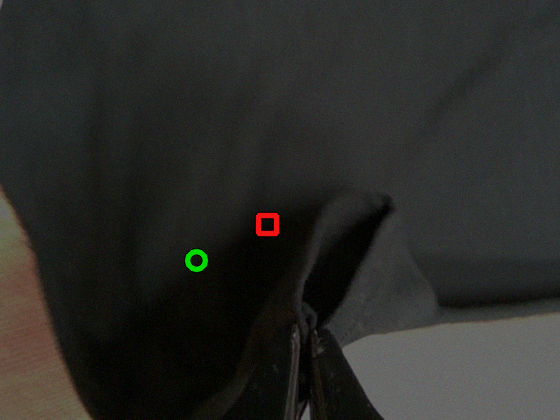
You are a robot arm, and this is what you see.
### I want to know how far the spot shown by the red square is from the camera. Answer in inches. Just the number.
9.5

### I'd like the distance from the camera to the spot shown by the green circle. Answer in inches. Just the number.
9.2

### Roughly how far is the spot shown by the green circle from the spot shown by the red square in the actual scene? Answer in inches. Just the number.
1.9

